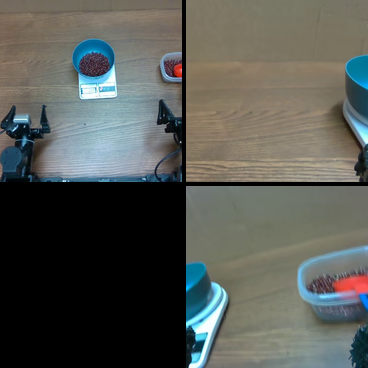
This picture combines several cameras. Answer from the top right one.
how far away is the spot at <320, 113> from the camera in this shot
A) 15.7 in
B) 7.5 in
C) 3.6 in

A

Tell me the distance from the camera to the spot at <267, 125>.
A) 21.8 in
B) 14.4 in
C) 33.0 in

B

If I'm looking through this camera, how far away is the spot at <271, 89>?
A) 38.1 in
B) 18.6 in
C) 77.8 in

B

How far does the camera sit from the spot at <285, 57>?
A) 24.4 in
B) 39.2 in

A

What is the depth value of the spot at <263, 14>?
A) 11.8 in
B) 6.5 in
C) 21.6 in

C

